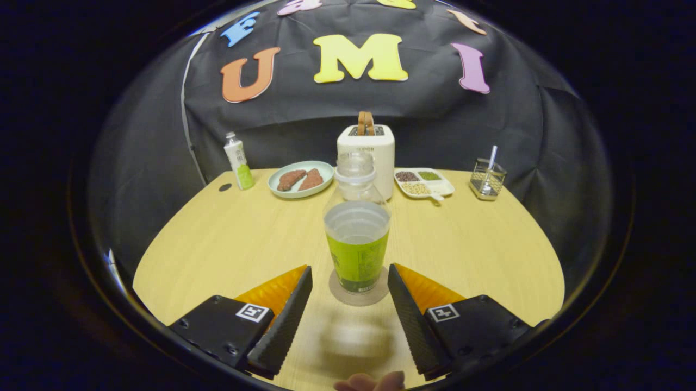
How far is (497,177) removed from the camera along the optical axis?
363 mm

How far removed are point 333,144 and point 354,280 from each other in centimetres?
55.3

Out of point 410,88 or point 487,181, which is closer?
point 487,181

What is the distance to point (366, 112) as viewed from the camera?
1.248 ft

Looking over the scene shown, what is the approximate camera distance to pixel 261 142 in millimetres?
610

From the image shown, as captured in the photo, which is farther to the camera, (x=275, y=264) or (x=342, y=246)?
(x=275, y=264)

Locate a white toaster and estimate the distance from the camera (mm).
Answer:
[375, 149], 318 mm

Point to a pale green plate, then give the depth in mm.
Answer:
(326, 171), 531 mm

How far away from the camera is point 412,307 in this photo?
0.079 meters

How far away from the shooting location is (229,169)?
686 mm

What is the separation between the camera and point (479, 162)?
0.396m

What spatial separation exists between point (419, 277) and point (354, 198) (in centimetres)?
8.8

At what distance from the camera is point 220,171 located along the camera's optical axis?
2.268ft

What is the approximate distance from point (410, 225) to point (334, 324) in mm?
259

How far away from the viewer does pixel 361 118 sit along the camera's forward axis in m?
0.376

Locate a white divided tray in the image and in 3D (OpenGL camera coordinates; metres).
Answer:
[443, 189], at (0.243, 0.032, -0.428)

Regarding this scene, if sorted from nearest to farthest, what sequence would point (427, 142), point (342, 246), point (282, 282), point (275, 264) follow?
point (282, 282)
point (342, 246)
point (275, 264)
point (427, 142)

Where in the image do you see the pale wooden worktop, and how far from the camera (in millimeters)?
[217, 244], 288 millimeters

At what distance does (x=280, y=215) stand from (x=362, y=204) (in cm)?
30.4

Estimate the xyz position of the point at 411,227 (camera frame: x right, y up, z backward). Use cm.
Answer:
(11.8, -6.4, -33.9)

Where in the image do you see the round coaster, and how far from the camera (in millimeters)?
(337, 296), 208 millimeters

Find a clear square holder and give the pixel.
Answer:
[488,178]

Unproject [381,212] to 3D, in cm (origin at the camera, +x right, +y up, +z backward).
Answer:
(2.4, -1.2, -14.3)
